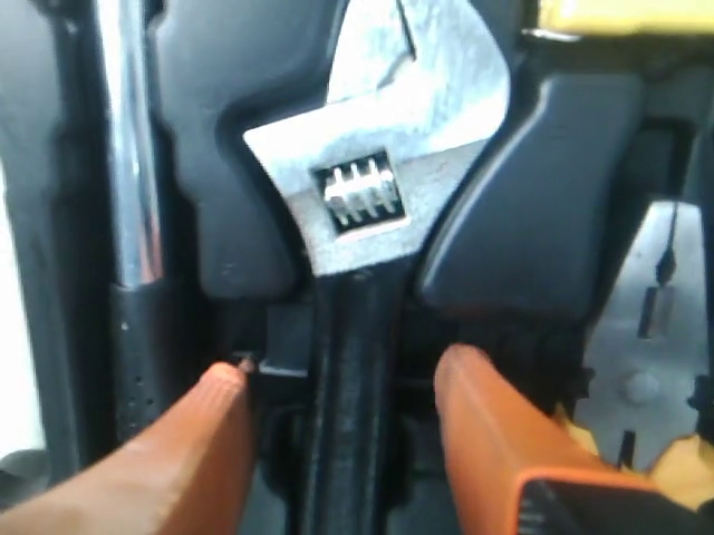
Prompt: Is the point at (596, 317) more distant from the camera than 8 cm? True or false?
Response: True.

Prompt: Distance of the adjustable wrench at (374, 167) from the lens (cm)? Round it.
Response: Maybe 12 cm.

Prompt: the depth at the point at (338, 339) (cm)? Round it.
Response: Its depth is about 13 cm.

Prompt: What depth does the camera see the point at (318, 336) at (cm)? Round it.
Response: The depth is 13 cm.

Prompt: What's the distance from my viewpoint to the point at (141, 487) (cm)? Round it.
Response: Looks like 7 cm.

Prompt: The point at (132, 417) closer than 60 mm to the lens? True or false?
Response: False.

